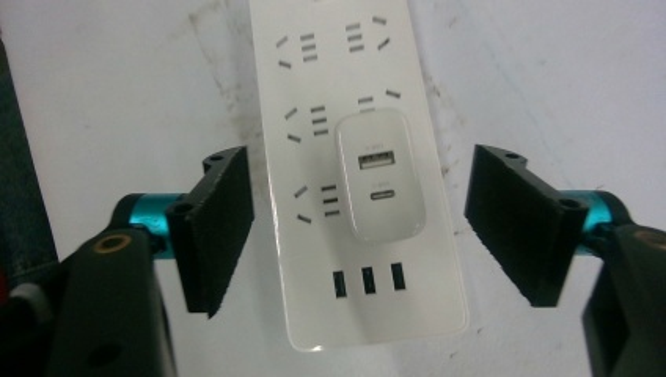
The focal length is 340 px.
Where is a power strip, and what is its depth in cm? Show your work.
Pixel: (373, 286)
Endpoints: (268, 177), (435, 156)
Size in the image = sqrt((435 - 268)^2 + (177 - 156)^2) = 168 px
Physical size: about 8.4 cm
Depth = focal length * physical size / size in the image = 340 * 8.4 / 168 = 17.0 cm
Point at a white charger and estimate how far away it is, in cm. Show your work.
Pixel: (382, 195)
Endpoints: (364, 112), (391, 241)
Size in the image = sqrt((391 - 364)^2 + (241 - 112)^2) = 132 px
Physical size: about 6.6 cm
Depth = focal length * physical size / size in the image = 340 * 6.6 / 132 = 17.0 cm
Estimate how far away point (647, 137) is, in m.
0.180
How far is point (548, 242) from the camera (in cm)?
7.8
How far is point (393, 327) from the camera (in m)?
0.157
